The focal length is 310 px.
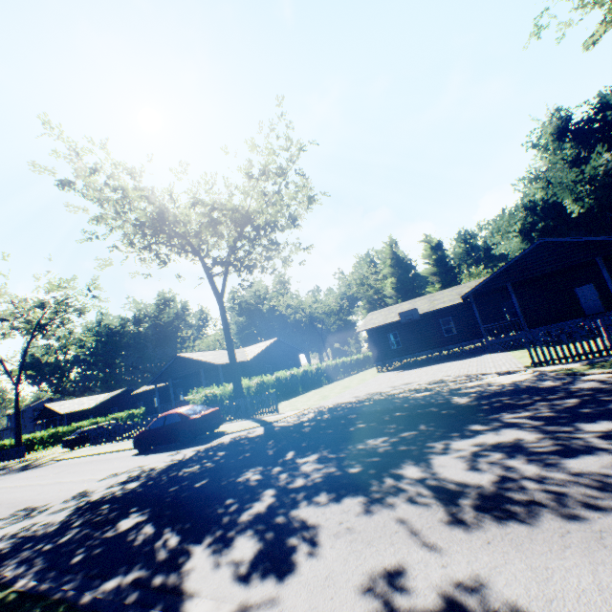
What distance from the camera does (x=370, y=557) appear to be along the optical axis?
3223mm

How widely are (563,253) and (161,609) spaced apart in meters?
26.0

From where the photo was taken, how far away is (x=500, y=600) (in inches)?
92.9

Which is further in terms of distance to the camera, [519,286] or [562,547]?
[519,286]

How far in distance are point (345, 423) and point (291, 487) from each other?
480cm

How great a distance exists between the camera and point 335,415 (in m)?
12.1

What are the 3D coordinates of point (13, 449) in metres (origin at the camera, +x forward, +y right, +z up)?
(33.22, -31.71, -15.62)

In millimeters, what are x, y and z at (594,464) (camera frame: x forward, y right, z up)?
(3936, 3708, -2035)

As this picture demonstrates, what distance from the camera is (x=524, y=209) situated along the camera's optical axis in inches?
1421

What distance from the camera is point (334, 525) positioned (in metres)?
4.02

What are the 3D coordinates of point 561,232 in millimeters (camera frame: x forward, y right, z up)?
(33688, 28161, 8053)

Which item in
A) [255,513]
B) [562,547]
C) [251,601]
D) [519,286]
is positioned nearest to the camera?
[562,547]

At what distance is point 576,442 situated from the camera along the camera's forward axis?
4.68m

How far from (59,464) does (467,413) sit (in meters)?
23.6

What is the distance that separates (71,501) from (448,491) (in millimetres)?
10289

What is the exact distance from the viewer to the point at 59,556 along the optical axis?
5.20 metres

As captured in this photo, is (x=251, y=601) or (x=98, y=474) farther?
(x=98, y=474)

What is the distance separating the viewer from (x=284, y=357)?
1559 inches

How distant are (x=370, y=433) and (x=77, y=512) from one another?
24.8 feet

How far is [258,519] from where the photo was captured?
4715 mm

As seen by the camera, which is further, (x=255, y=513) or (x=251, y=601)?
(x=255, y=513)

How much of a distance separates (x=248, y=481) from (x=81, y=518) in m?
3.96

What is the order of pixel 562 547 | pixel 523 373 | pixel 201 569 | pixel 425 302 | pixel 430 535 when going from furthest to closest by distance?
pixel 425 302 > pixel 523 373 > pixel 201 569 > pixel 430 535 > pixel 562 547
